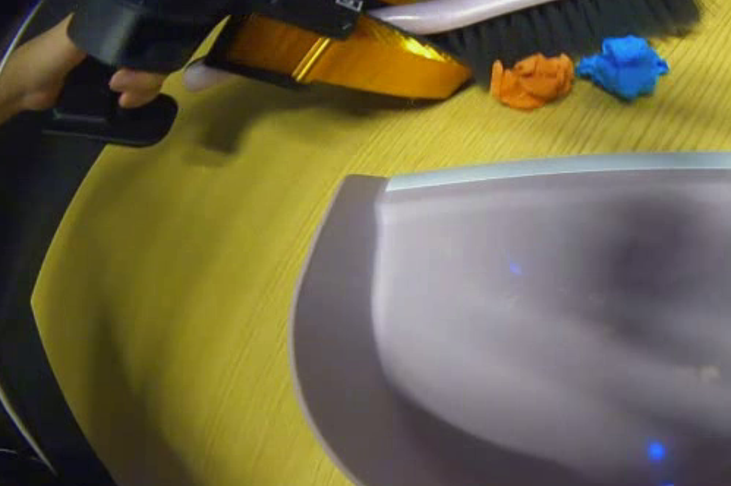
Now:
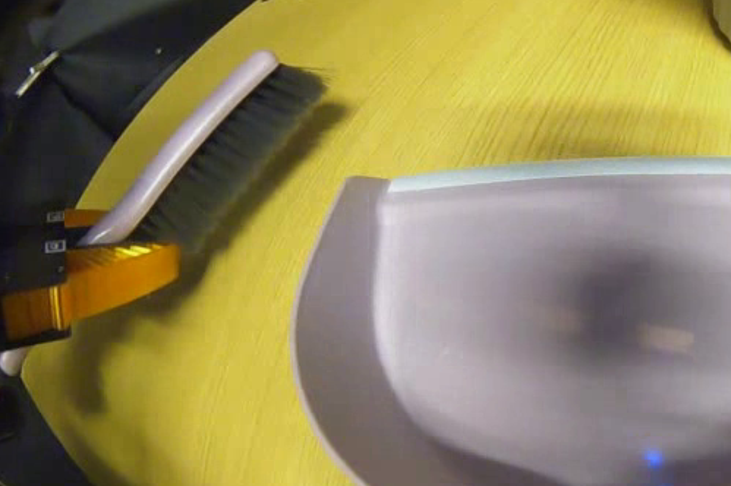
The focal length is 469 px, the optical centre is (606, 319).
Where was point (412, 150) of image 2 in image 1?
[471, 143]
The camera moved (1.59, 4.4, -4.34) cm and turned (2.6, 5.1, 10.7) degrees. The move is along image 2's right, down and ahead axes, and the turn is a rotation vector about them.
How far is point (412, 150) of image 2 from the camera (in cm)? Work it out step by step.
Match in image 1: (471, 143)
Lens distortion: too large to triangulate
Estimated depth: about 25.9 cm
